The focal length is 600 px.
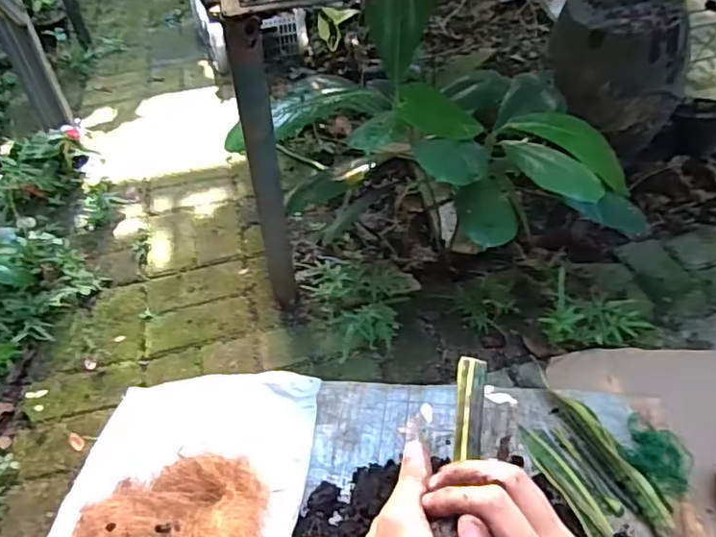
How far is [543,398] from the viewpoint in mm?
962

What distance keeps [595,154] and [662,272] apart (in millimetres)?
319

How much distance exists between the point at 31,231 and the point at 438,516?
1.105 m

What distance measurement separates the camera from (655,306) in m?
1.094

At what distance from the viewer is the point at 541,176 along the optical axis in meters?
0.869

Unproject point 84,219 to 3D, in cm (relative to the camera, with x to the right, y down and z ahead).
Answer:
(-63.9, -11.6, 140.1)

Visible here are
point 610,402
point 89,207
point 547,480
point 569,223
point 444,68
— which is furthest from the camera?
point 444,68

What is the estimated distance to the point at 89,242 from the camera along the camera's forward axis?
134.8cm

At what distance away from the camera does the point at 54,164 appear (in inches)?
61.38

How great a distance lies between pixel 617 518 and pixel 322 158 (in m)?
1.024

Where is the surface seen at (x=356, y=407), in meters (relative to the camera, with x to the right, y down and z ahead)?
(-0.003, 0.227, 0.986)

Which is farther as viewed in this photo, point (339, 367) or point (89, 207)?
point (89, 207)

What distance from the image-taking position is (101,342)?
1.143m

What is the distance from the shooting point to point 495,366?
101.3 cm

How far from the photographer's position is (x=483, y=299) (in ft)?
3.642

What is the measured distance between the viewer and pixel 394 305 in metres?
1.137

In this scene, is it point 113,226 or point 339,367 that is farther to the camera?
point 113,226

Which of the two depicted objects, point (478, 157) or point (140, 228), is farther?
point (140, 228)

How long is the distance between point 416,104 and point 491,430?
525 millimetres

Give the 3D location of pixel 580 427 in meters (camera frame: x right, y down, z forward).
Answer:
(0.332, 0.238, 0.903)

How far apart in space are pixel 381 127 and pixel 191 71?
1.239m

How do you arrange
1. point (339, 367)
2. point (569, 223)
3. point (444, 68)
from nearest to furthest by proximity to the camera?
point (339, 367) < point (569, 223) < point (444, 68)

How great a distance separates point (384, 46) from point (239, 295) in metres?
0.555
